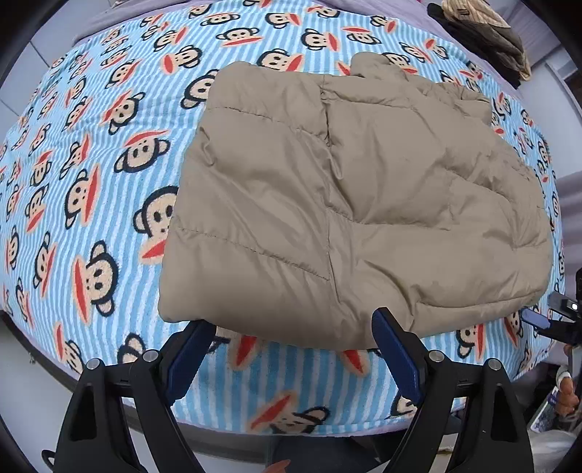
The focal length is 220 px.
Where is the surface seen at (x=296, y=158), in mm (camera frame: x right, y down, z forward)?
(2, -64, 150)

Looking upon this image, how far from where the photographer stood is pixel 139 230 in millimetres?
190

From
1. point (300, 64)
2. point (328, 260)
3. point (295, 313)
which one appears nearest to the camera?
point (295, 313)

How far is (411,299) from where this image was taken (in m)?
0.147

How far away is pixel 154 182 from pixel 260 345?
0.641ft

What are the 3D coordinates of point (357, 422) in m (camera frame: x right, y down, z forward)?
(0.065, 0.175, 0.169)

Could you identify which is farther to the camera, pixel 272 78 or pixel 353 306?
pixel 272 78

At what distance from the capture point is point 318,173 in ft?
0.508

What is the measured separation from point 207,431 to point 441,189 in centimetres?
32.0

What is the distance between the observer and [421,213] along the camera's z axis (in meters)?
0.158

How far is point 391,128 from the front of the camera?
15.7cm

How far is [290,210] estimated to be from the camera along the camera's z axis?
0.141 metres

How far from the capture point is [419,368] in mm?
64

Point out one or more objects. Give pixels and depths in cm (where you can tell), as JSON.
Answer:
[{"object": "tan puffer jacket", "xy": [364, 189], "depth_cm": 15.9}, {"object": "monkey-print blanket", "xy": [91, 164]}]

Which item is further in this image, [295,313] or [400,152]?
[400,152]

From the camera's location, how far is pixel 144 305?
172 millimetres

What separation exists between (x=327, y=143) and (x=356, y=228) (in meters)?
0.071

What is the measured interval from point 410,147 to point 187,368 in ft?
0.678
